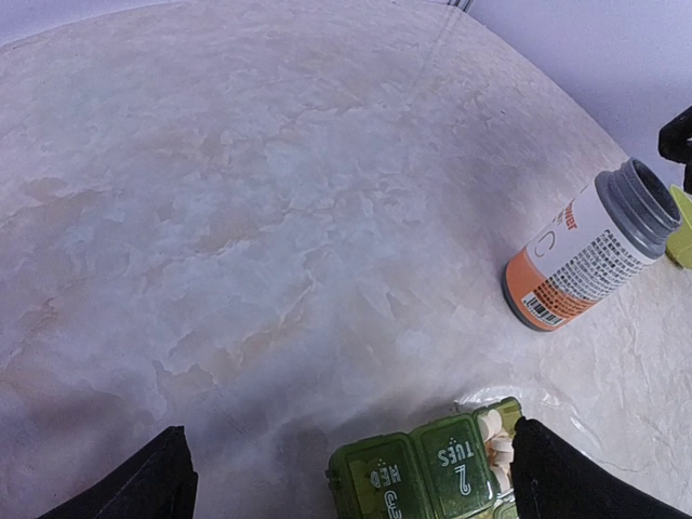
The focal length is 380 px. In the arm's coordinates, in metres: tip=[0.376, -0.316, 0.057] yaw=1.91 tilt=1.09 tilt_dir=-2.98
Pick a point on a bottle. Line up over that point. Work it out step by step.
Bottle: pixel (611, 231)
Spot straight below the gripper: (326, 457)
Error right in the picture: about 0.115 m
Error up in the picture: about 0.079 m
Picture right, in the arm's axes = (cos(yaw), sin(yaw)) = (cos(1.91), sin(1.91)) = (-0.333, 0.943)
Picture up, in the arm's axes = (-sin(yaw), cos(yaw)) = (-0.943, -0.333)
Move = error right * picture right + error up * picture up = 0.115 * (-0.333, 0.943) + 0.079 * (-0.943, -0.333) = (-0.113, 0.082) m
New position = tip + move = (0.376, -0.316) + (-0.113, 0.082) = (0.263, -0.234) m
Distance to move = sqrt((-0.113)^2 + 0.082^2) = 0.140 m
Lined up to begin with (within 0.02 m)? 0.140 >= 0.02, so no
